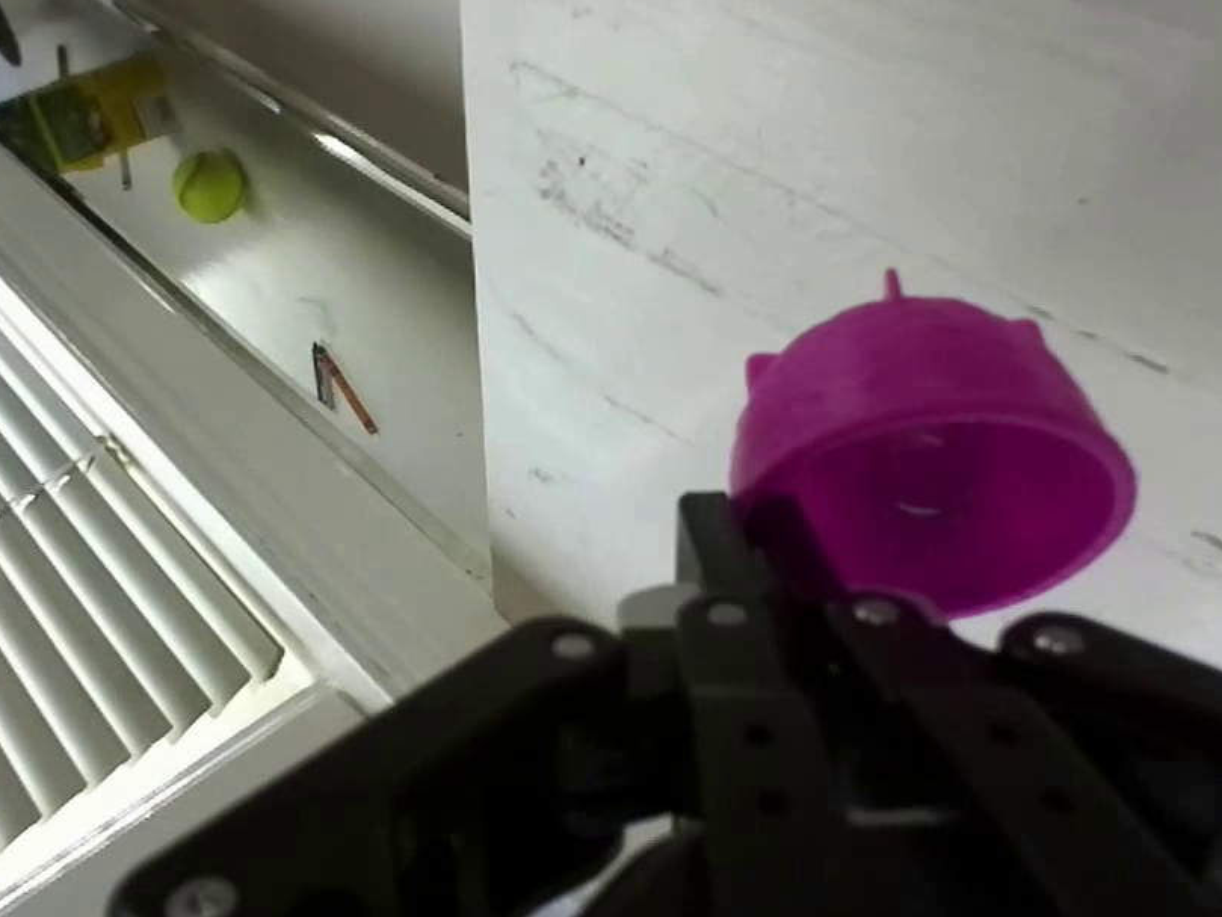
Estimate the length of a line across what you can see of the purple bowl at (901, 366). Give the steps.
Actual size: about 4.7 cm
Edges: (782, 552), (1062, 365)
Apparent size = sqrt((1062 - 782)^2 + (552 - 365)^2) = 337 px
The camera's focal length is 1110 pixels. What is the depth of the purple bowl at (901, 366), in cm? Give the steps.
Distance from the camera = focal length * actual size / apparent size = 1110 * 4.7 / 337 = 15.5 cm
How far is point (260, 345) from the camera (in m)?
1.226
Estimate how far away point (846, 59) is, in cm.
22.1
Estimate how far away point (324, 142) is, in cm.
87.1
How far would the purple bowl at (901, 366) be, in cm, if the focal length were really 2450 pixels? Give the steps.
Distance from the camera = focal length * actual size / apparent size = 2450 * 4.7 / 337 = 34.2 cm
